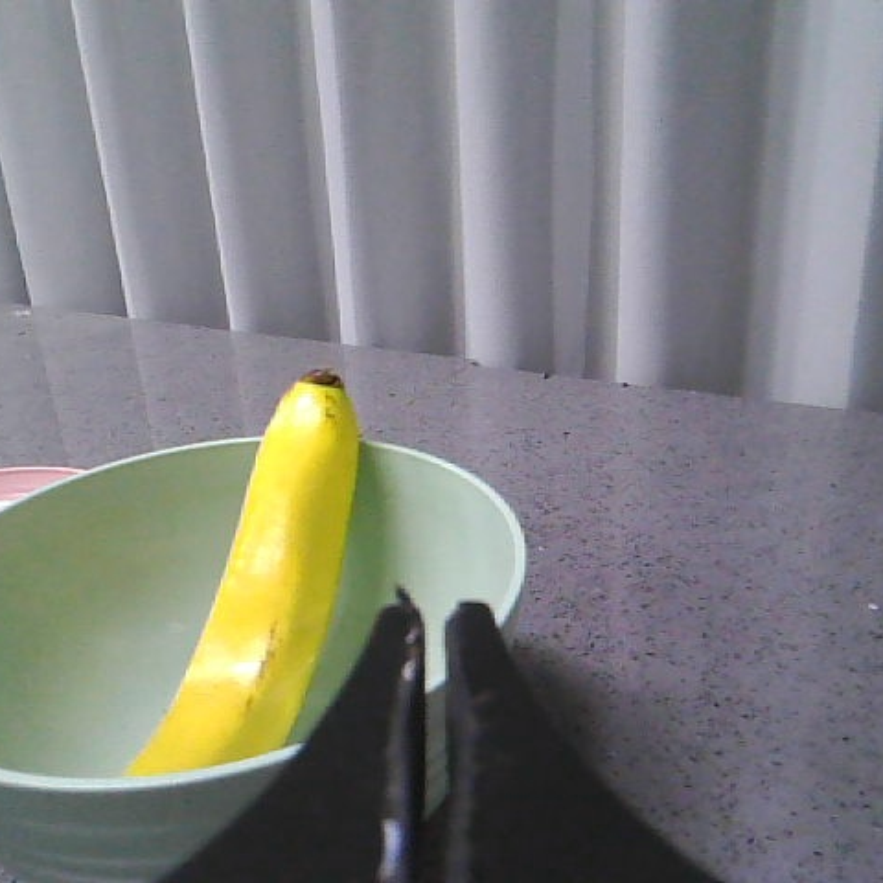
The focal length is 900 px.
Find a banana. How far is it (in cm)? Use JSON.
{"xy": [234, 709], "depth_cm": 28.6}
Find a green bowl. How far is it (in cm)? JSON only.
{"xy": [24, 663], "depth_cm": 31.3}
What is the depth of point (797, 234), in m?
0.618
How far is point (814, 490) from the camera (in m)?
0.514
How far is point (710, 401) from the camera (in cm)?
64.9
